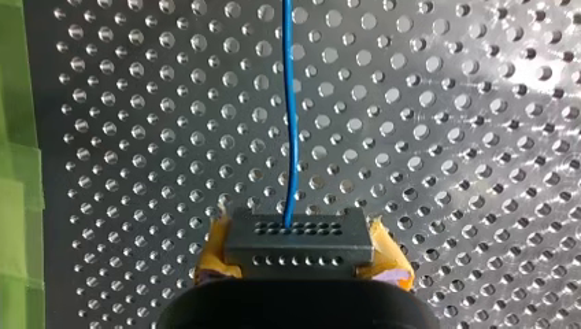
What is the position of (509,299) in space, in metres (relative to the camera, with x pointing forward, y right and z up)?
(0.275, 0.144, -0.082)

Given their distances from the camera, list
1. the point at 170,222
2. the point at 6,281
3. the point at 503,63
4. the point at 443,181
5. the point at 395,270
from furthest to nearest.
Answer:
the point at 6,281
the point at 170,222
the point at 443,181
the point at 503,63
the point at 395,270

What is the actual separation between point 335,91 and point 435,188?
0.09m

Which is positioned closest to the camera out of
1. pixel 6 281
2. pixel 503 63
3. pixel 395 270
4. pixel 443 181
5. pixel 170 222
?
pixel 395 270

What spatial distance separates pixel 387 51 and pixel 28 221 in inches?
10.96

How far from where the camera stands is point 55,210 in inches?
11.76

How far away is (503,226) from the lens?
10.30 inches

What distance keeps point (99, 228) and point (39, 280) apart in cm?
7.3

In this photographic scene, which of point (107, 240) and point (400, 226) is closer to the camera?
point (400, 226)

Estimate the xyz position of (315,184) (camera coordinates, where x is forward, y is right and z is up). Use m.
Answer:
(0.271, 0.016, -0.005)

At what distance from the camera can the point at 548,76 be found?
0.766ft

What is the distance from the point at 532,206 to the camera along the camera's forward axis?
256 millimetres

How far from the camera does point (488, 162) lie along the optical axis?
0.25 metres

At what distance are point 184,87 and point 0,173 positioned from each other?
0.15 metres

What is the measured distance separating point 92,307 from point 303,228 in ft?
0.88

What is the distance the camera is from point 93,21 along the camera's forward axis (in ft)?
0.84

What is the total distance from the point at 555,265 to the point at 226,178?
21.9cm

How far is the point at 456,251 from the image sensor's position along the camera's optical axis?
0.27m

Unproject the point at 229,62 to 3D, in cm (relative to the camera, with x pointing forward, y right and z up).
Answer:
(25.3, -3.8, 7.0)

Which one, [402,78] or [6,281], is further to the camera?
[6,281]

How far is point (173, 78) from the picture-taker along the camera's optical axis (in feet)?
0.85

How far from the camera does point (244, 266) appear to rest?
115 mm

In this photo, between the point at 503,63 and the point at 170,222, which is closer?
the point at 503,63
